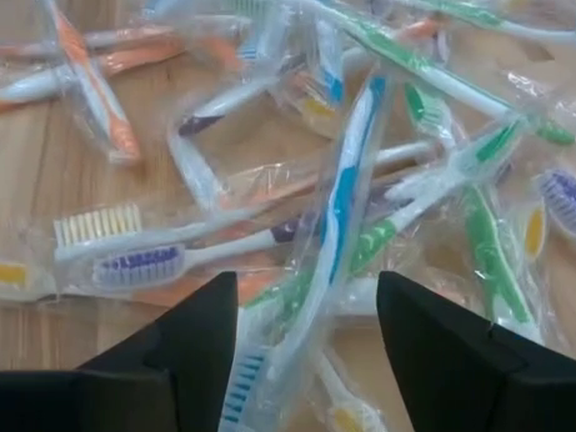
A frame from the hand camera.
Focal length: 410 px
1. In this image, is the blue-striped toothbrush seen at (331, 227) over 30 centimeters away from the camera?
A: No
B: Yes
A
2. Along the viewing direction, how far away is the spot at pixel (210, 150)?
A: 39.2 centimeters
B: 9.2 centimeters
C: 19.0 centimeters
C
3. Depth to the spot at pixel (103, 222), please.
A: 14.4 centimeters
B: 46.0 centimeters
C: 25.7 centimeters
A
4. Compute the depth of the spot at pixel (51, 99) in camera coordinates.
A: 211.6 centimeters
B: 47.7 centimeters
C: 22.6 centimeters
D: 100.5 centimeters
C
5. If I'm looking through this camera, how far away is the spot at pixel (370, 174)?
A: 29.0 centimeters
B: 17.2 centimeters
B
